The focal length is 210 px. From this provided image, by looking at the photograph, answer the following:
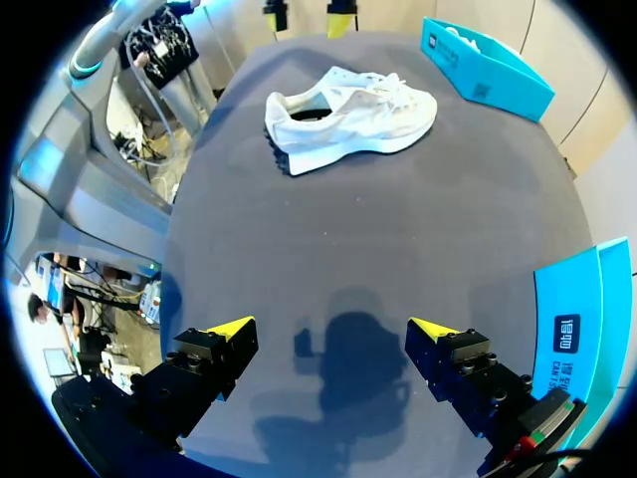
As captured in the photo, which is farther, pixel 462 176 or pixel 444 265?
pixel 462 176

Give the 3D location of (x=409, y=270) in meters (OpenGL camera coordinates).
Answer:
(0.097, -0.032, -0.250)

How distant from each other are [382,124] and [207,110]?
1.753 m

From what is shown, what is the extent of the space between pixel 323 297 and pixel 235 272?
0.132 m

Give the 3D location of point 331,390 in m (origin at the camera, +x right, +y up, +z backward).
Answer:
(0.000, -0.182, -0.217)

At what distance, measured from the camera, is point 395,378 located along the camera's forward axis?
0.212m

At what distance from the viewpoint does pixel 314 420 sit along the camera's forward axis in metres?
0.204

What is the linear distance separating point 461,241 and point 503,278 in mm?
91

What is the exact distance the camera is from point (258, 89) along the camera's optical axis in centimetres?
41.4

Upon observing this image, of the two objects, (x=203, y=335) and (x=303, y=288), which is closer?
(x=203, y=335)

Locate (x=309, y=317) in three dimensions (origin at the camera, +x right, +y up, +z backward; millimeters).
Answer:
(-29, -89, -247)

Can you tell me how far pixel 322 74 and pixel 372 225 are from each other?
43.4 centimetres

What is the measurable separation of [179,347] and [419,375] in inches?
10.13

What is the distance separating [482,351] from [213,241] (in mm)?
344

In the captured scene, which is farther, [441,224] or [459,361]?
[441,224]

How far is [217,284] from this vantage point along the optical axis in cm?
27.3

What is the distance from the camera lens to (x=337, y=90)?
0.227m

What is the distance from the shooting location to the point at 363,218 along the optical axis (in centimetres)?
27.6

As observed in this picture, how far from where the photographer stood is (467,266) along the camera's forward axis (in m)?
0.240

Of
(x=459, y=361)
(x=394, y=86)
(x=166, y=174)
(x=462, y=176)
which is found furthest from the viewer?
(x=166, y=174)

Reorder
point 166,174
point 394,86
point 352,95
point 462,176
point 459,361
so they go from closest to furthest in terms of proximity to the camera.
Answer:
point 459,361
point 352,95
point 394,86
point 462,176
point 166,174

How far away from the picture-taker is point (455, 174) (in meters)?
0.280

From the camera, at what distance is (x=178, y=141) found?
1575mm
